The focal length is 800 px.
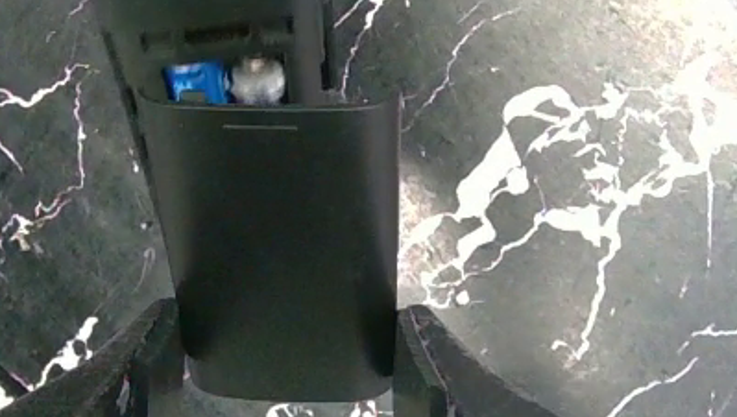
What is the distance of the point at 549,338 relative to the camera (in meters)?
0.270

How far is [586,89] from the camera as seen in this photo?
246mm

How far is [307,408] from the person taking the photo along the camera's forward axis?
0.948 feet

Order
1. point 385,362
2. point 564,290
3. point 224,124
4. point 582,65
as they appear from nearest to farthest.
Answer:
point 224,124
point 385,362
point 582,65
point 564,290

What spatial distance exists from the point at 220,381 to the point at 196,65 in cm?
5.6

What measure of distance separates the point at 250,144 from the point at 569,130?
157 millimetres

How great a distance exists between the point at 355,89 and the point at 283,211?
0.454ft

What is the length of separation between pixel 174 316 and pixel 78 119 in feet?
0.518

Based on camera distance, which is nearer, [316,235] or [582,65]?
[316,235]

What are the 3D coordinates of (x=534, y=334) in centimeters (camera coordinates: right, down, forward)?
(5.5, 4.3, 27.0)

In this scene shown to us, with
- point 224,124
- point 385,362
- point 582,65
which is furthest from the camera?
point 582,65

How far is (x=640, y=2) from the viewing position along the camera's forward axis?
23.7 centimetres

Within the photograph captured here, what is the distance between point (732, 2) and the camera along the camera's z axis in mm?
234

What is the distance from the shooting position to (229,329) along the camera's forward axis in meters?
0.136

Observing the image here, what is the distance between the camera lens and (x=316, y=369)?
14.2 cm

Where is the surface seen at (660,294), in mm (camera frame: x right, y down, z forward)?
(93, 28, 261)

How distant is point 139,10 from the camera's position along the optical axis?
0.126 metres

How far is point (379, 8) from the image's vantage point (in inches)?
9.70

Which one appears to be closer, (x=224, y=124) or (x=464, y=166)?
(x=224, y=124)

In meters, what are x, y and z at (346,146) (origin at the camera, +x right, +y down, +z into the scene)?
(-0.003, -0.009, 0.116)

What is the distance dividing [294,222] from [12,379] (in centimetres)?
23.3

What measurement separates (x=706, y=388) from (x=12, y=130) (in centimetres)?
25.1
